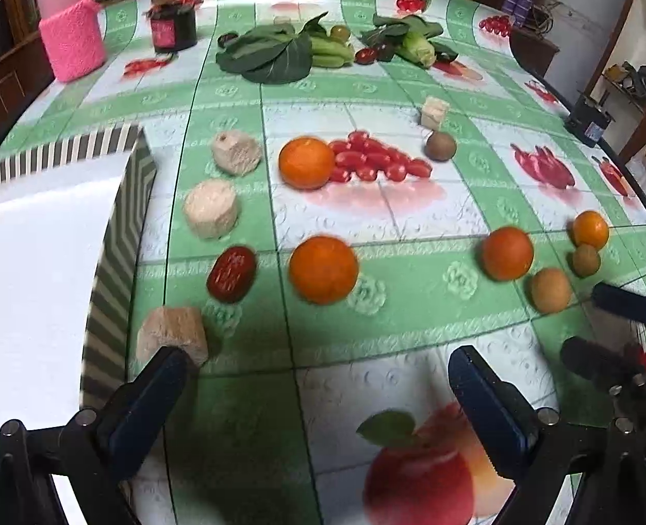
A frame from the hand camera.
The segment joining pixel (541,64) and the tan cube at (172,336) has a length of 185.2 cm.
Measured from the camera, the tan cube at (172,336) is 10.6 cm away.
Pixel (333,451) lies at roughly 11.1 cm from the camera.
